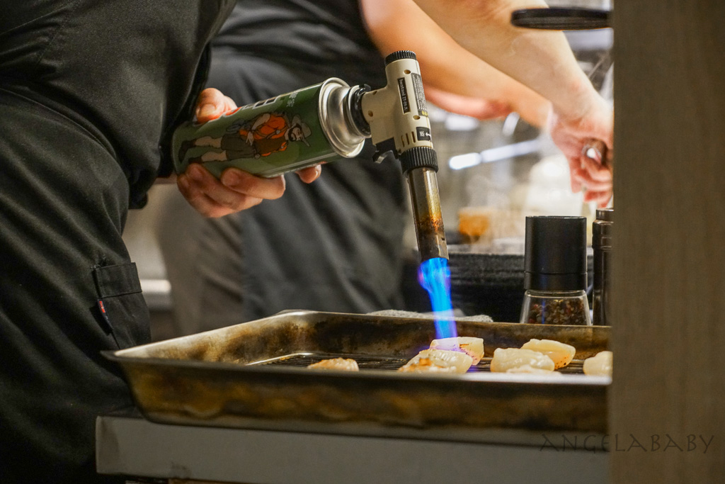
Measured along its longest side, the white seafood piece at (439, 361) is about 5.8 cm.
The width across the glass jar of spice at (555, 271) works out to 5.6 cm.
In this image, the depth of the gas canister at (276, 132) is roughly 95.0 cm.
